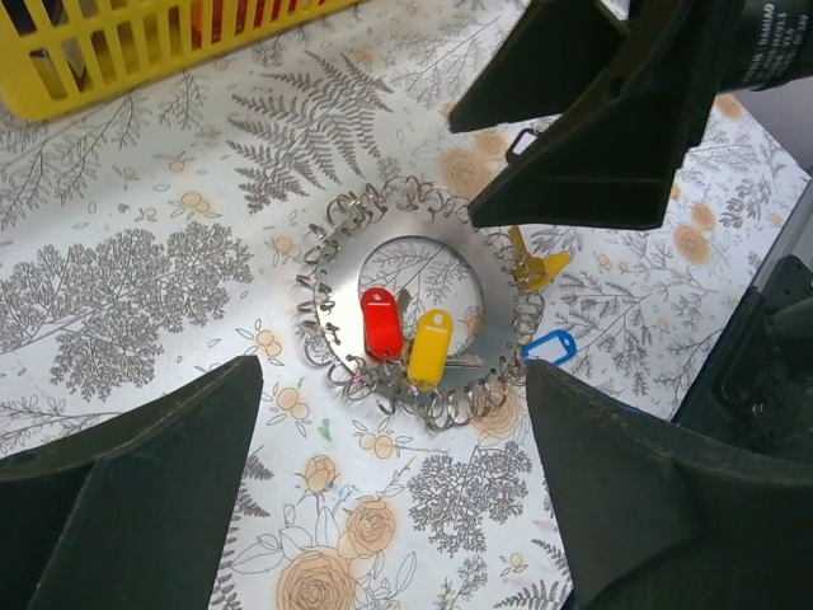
Would the left-right distance between the yellow key at (x=541, y=267) and the red tag at (x=380, y=324) start shrinking if the yellow key at (x=541, y=267) rolled toward the left of the picture?
Answer: Yes.
From the camera's view, which side of the red tag at (x=380, y=324) faces away from the yellow key at (x=541, y=267), left or right, so a sideways reach there won't hit the yellow key at (x=541, y=267)?
Answer: Left.
If the blue tag at (x=548, y=345) were pushed to the left in the image, would it end up nearer the photo's centre?
Answer: Yes.
